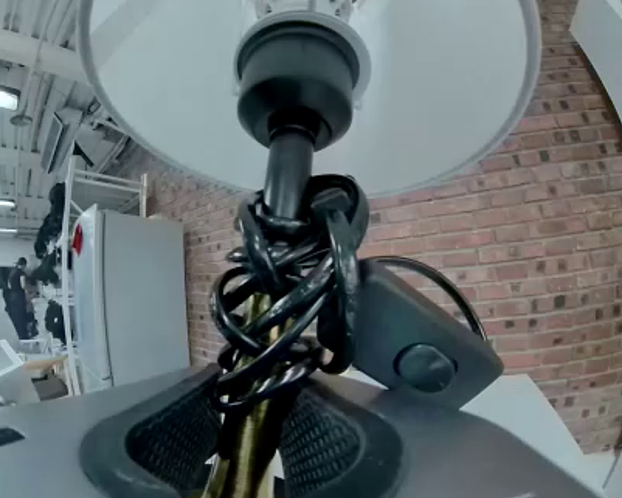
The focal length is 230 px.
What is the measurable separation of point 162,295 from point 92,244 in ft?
1.566

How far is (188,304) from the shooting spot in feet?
4.367

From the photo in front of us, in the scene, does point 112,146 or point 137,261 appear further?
point 112,146

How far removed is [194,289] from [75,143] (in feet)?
6.342

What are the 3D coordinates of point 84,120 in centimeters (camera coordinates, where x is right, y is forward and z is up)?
(-215.4, 143.9, 134.0)

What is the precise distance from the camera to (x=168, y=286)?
1.156 meters

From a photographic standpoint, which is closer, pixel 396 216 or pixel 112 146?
pixel 396 216

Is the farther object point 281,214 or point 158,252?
point 158,252

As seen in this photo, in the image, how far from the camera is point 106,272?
831 mm

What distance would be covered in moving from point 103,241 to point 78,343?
0.721m

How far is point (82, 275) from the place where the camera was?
0.829 m

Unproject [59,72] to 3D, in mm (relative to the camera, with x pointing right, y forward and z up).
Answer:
(-1943, 920, 1537)

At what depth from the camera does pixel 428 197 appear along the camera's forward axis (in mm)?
836

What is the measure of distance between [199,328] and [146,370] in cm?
40.0

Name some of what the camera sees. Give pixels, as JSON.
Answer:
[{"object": "black cord", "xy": [281, 287]}]

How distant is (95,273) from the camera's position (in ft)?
2.546

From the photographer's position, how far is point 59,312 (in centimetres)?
89.3

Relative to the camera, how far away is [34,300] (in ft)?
5.388
